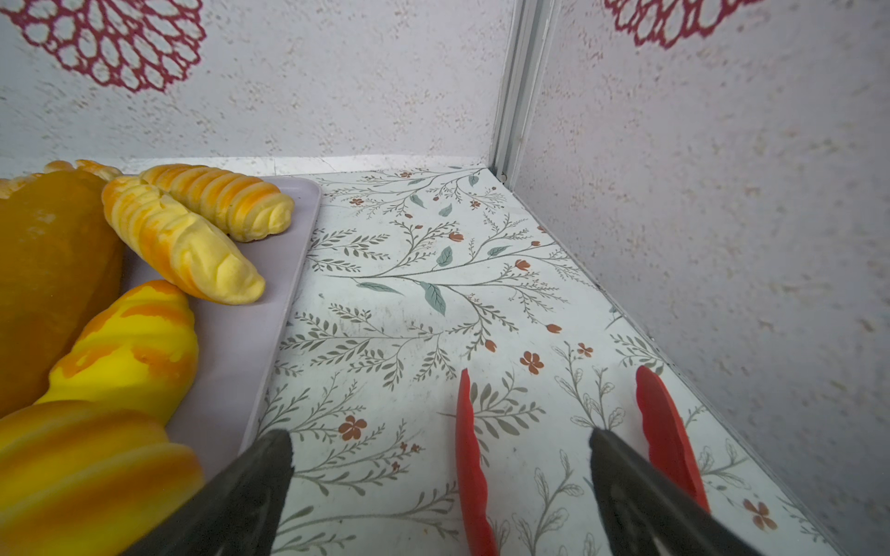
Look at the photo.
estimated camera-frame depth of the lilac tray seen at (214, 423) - 17.3 cm
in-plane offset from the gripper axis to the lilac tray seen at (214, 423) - 12.5 cm left, 6.2 cm down
